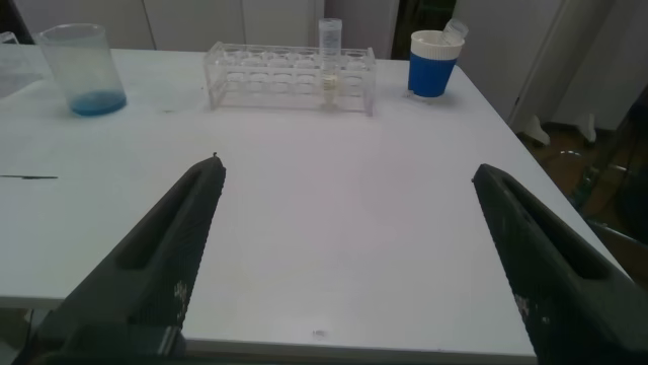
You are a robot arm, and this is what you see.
Need the farther of the point at [535, 308] and the point at [29, 307] from the camera.
the point at [29, 307]
Looking at this photo, what's the depth of the point at [592, 74]?
about 162.9 cm
How far would I have to move to get from the point at [231, 275] to the point at [575, 79] in a straight line?
about 205.4 cm
